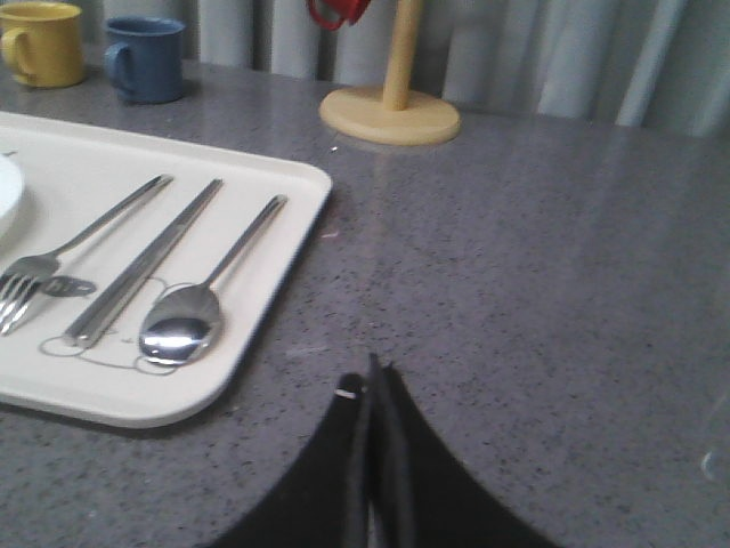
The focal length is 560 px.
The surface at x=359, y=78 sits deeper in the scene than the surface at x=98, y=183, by 11.2in.
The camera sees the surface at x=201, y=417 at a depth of 9.6in.
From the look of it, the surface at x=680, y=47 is 24.5in from the camera.
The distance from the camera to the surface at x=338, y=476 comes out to 3.0in.
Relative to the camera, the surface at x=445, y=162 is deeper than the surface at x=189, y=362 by 9.6in.
